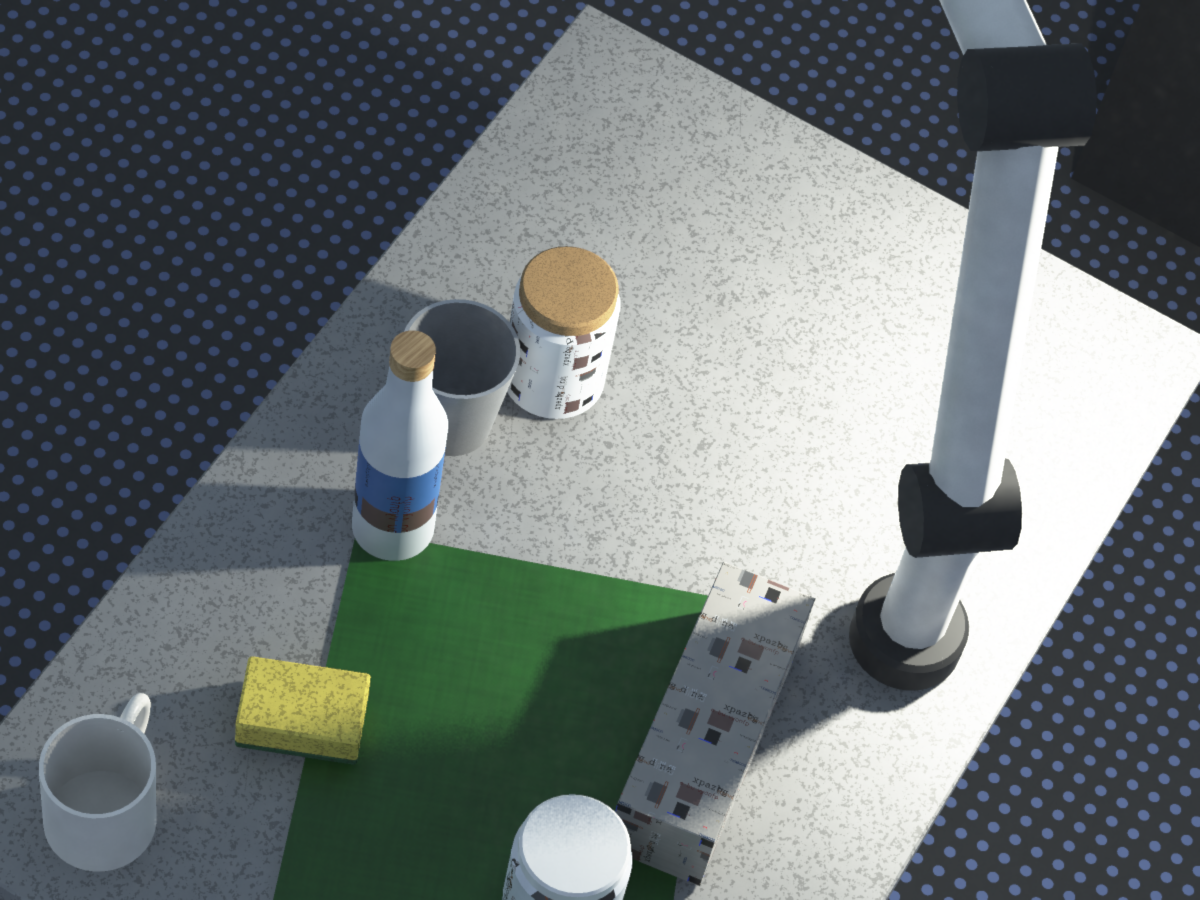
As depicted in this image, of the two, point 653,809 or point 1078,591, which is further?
point 1078,591

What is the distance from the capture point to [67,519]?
3.13 meters

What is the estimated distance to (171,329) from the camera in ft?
10.71

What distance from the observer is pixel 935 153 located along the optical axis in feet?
11.48

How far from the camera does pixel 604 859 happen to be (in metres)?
2.08

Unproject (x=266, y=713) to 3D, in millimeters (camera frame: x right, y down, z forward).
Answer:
(-229, 181, 2182)

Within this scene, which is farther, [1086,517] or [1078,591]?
[1078,591]

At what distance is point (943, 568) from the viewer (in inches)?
85.49

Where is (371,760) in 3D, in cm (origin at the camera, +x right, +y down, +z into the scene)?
(-15.9, 21.6, 220.9)

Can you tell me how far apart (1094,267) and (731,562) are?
4.025ft

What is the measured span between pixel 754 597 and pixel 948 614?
13.8cm

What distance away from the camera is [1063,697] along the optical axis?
315.4 centimetres

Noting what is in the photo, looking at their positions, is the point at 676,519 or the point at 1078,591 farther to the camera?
the point at 1078,591

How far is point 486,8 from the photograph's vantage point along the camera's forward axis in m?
3.54

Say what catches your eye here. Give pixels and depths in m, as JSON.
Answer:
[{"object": "jar", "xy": [569, 853], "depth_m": 2.085}, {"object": "sponge", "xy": [302, 710], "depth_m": 2.186}]

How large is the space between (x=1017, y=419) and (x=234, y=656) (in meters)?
0.63

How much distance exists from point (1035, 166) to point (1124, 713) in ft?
4.28

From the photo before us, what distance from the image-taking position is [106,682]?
2.22 meters
